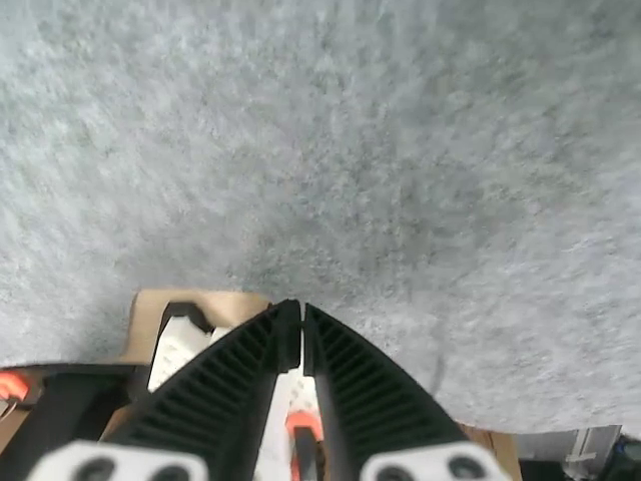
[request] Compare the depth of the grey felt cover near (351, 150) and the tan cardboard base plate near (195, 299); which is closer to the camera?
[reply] The grey felt cover
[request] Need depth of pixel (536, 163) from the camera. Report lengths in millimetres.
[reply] 158 millimetres
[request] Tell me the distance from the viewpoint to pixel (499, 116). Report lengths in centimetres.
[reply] 15.0 centimetres
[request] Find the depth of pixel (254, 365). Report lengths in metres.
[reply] 0.105 metres
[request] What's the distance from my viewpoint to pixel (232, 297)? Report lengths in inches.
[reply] 8.7 inches
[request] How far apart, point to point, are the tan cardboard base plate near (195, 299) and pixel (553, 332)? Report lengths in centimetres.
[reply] 16.9 centimetres
